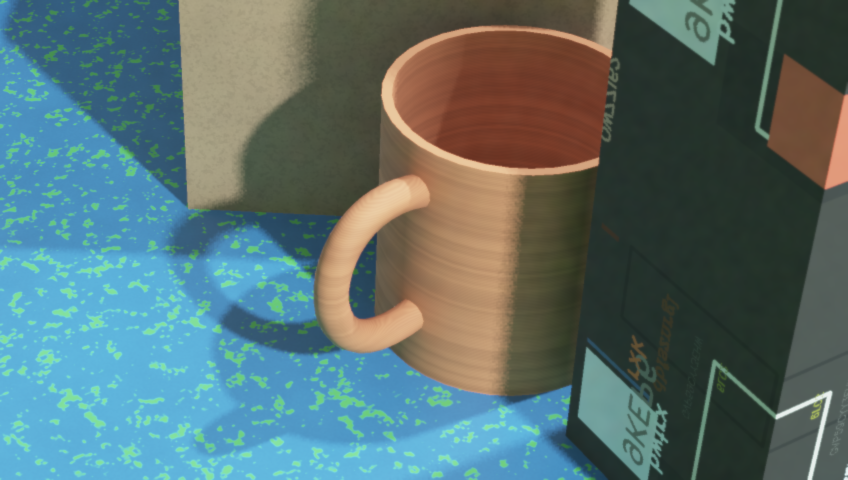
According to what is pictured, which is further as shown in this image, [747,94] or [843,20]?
[747,94]

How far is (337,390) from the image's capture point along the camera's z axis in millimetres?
550

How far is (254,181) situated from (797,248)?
0.24m

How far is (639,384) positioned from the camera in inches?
19.45

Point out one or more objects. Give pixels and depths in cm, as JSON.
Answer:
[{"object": "mug", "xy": [473, 224], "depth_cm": 51.5}]

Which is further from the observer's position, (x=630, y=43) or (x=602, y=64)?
(x=602, y=64)

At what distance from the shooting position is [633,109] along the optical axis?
0.46m

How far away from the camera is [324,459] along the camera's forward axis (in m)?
0.53

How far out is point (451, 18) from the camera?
57.2 cm

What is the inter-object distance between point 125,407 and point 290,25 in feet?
0.42

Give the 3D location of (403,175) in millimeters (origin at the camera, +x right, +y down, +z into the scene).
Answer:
(-6, -18, 523)

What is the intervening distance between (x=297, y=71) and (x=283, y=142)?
28 millimetres

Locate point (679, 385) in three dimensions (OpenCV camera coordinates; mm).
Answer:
(66, 38, 477)

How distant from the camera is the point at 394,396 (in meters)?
0.55

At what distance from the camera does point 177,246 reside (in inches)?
23.70

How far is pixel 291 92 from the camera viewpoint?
58.9cm

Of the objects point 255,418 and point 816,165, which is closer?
point 816,165

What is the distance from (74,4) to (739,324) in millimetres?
365
